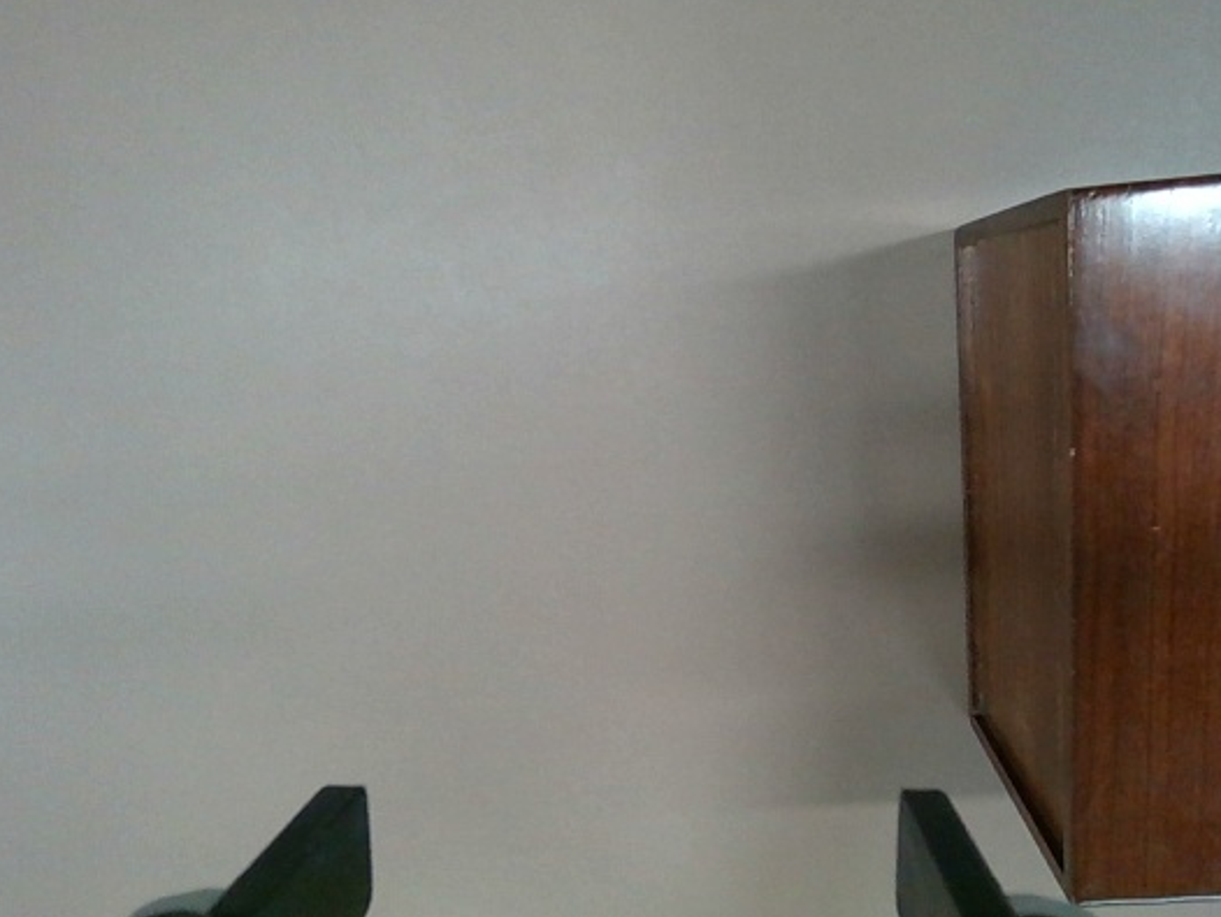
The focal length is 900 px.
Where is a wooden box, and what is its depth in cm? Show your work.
Pixel: (1196, 349)
Opposite edges: (1189, 180), (1212, 892)
Size in the image = √((1212 − 1189)² + (892 − 180)²) = 712 px
Real size ≈ 33.6 cm
Distance = focal length × real size ÷ size in the image = 900 × 33.6 ÷ 712 = 42.5 cm
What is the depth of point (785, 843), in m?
0.683
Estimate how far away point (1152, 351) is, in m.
0.389
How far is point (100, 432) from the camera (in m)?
0.647
